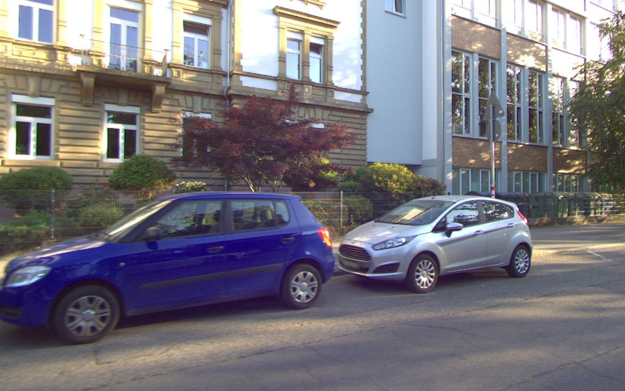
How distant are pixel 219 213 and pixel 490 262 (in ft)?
16.2

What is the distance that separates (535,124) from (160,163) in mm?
22887

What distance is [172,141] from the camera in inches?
511

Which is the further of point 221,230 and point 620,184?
point 620,184

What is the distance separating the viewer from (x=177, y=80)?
15.9m

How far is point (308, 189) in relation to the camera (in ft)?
49.3

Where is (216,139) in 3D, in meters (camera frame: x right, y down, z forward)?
(-2.72, -1.52, 11.61)

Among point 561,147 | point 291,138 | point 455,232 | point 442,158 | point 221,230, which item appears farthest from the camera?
point 561,147

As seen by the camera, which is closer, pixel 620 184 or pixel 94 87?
pixel 94 87

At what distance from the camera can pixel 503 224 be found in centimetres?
743

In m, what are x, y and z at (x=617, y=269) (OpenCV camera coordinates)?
(5.94, 1.38, 7.98)

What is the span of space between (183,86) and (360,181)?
25.5ft

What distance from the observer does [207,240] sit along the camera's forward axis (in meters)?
4.80

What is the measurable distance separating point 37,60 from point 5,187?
15.6 feet

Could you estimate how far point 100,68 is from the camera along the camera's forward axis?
13.7 metres

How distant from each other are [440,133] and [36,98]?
17.4m

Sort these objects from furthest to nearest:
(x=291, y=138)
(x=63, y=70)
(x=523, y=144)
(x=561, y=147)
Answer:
1. (x=561, y=147)
2. (x=523, y=144)
3. (x=63, y=70)
4. (x=291, y=138)

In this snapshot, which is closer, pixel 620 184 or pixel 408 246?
pixel 408 246

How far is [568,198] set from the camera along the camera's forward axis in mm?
20006

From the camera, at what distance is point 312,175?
14245 mm

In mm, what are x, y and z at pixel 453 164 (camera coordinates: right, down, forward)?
(7439, -1594, 21514)

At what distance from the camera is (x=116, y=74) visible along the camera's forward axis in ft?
46.8

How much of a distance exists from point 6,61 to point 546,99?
2759 centimetres
